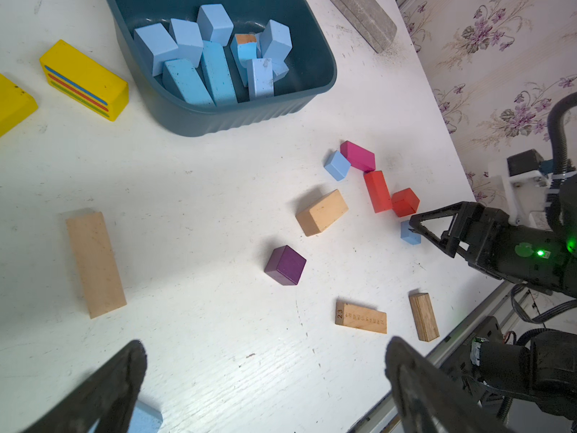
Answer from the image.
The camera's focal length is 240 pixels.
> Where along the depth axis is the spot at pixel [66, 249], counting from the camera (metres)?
0.180
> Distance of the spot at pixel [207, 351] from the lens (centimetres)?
22.0
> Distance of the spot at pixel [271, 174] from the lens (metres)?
0.305
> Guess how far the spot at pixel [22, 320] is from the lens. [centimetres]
15.8
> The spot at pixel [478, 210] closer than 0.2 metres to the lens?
No
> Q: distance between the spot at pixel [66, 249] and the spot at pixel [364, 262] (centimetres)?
33.7
